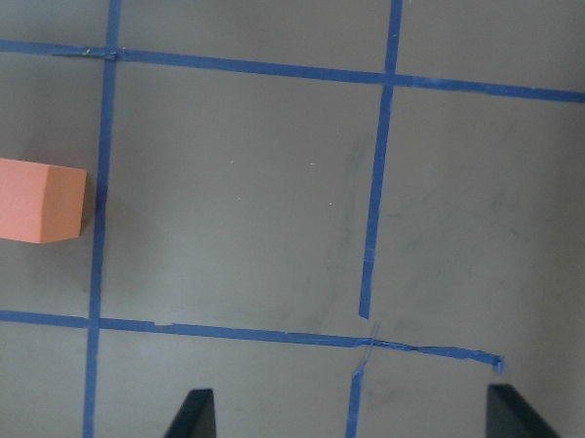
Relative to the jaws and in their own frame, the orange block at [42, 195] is 22.0 cm left, 6.9 cm up and 18.8 cm forward.
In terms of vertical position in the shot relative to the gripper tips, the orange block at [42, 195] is further up.
